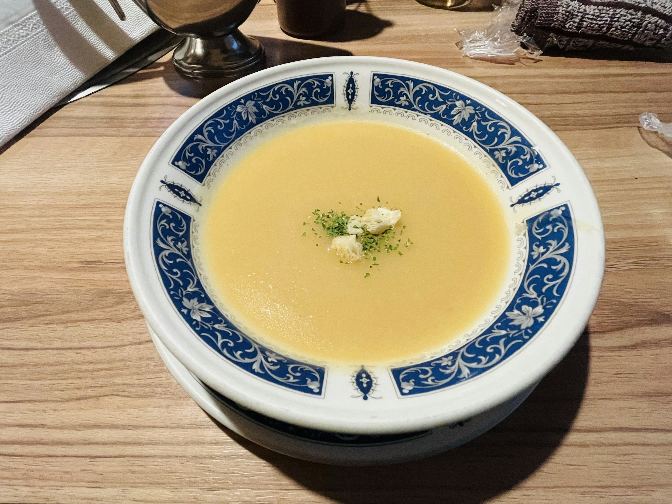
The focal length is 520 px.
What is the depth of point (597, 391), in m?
0.236
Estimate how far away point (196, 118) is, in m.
0.276
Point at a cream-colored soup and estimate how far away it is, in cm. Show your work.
Pixel: (333, 288)
Edge pixels: (201, 237), (508, 251)
Size in pixels = √((508 − 201)² + (251 − 237)²) = 307 px
Actual size ≈ 15.8 cm
Depth = focal length × actual size / size in pixels = 520 × 15.8 / 307 = 26.8 cm
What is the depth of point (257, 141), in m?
0.312
